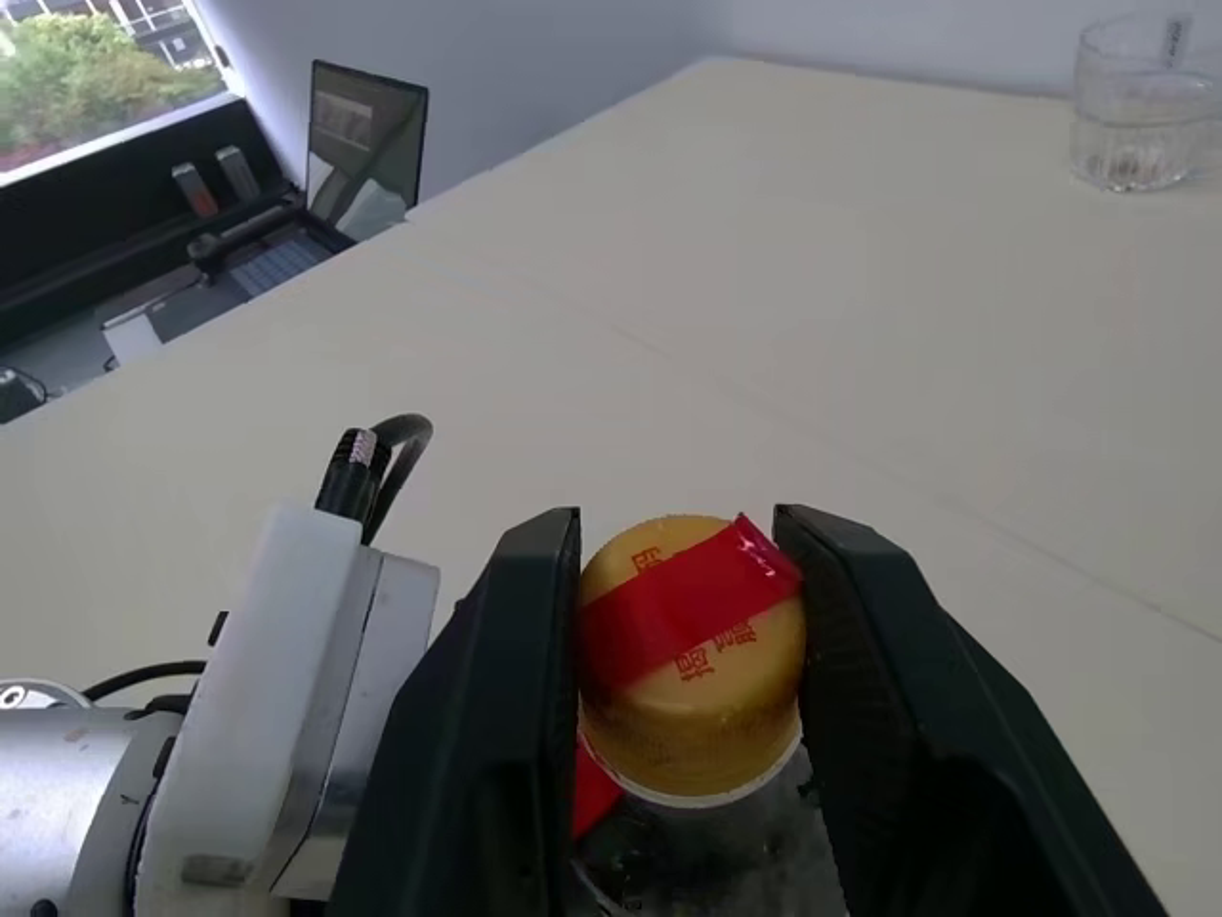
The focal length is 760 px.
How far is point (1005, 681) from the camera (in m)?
0.065
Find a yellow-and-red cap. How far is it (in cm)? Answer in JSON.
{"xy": [688, 640], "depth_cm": 8.1}
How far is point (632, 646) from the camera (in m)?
0.082
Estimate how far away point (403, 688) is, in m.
0.067
